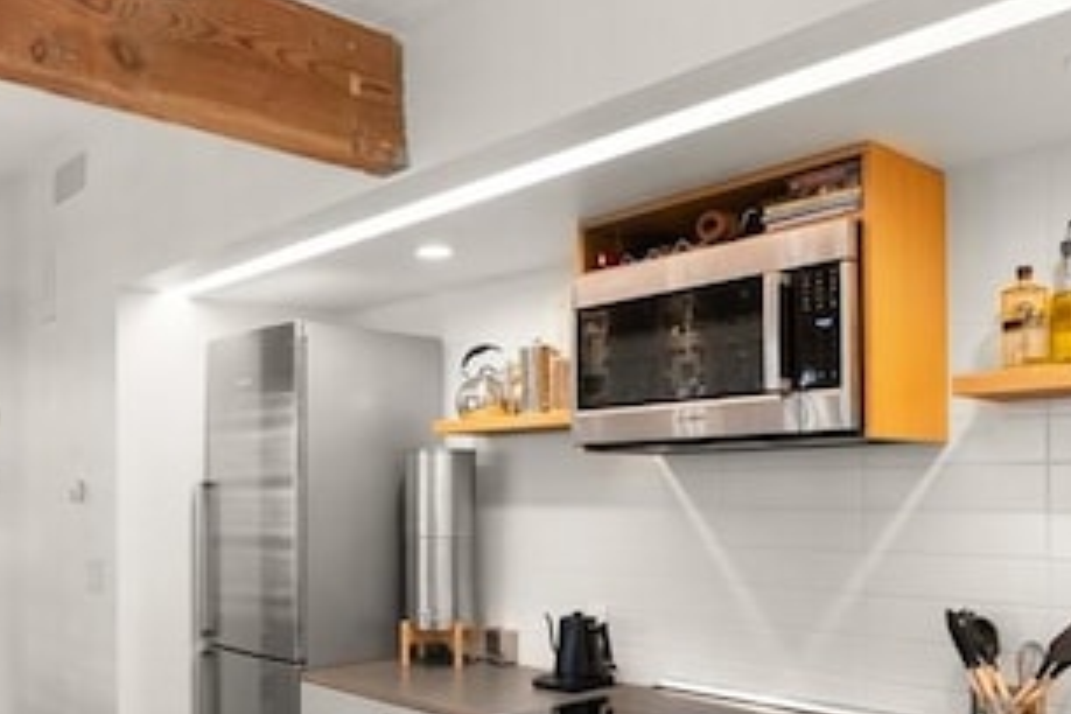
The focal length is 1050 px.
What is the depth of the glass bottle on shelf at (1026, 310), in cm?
206.3
